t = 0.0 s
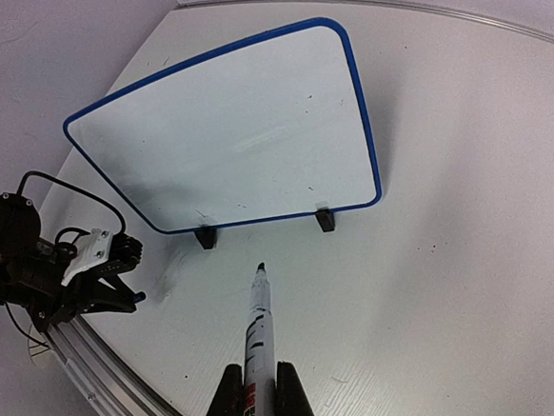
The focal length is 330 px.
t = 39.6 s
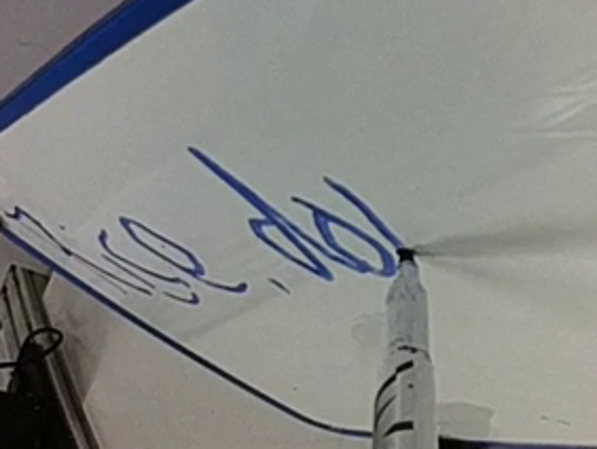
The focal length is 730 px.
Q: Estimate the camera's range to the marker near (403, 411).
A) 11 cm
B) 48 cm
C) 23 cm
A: A) 11 cm
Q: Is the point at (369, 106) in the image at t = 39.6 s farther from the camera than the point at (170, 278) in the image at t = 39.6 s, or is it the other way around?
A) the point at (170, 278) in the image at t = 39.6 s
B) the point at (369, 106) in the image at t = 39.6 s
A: A) the point at (170, 278) in the image at t = 39.6 s
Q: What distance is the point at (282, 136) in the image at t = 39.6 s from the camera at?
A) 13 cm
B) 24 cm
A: A) 13 cm
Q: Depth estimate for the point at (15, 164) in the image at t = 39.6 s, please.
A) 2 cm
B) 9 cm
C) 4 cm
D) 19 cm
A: D) 19 cm
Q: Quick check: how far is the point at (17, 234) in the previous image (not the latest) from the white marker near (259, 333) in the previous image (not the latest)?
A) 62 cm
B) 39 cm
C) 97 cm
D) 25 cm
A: D) 25 cm
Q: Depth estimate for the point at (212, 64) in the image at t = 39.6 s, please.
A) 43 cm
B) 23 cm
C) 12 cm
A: C) 12 cm
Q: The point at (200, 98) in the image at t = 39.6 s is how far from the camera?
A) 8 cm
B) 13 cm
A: B) 13 cm
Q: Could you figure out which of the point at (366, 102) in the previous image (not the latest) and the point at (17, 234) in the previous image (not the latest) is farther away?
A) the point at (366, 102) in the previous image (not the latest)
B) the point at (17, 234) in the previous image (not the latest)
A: A) the point at (366, 102) in the previous image (not the latest)
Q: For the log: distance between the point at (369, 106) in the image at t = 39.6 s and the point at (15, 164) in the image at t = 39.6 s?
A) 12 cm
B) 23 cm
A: A) 12 cm
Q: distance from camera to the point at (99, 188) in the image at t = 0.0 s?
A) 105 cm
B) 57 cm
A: B) 57 cm
